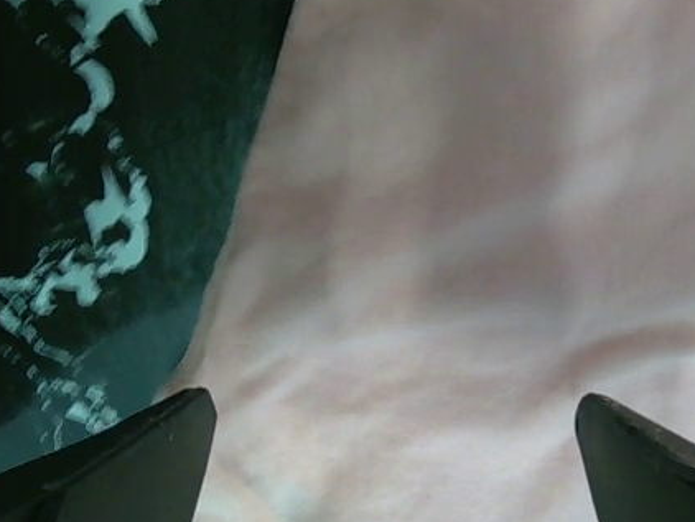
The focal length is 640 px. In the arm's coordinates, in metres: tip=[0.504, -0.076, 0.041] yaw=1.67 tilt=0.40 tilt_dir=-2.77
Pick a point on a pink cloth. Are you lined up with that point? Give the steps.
Pink cloth: pixel (570, 160)
Where the gripper would land: (404, 364)
Error right in the image ~ 0.036 m
Error up in the image ~ 0.055 m
Image right, in the arm's axes = (cos(yaw), sin(yaw)) = (cos(1.67), sin(1.67)) = (-0.099, 0.995)
Image up, in the arm's axes = (-sin(yaw), cos(yaw)) = (-0.995, -0.099)
Move = error right * image right + error up * image up = 0.036 * (-0.099, 0.995) + 0.055 * (-0.995, -0.099) = (-0.058, 0.030) m
Target = tip + move = (0.504, -0.076) + (-0.058, 0.030) = (0.446, -0.046) m
Length of the move = sqrt((-0.058)**2 + 0.030**2) = 0.065 m
Lined up (within 0.02 m)? 0.065 >= 0.02, so no
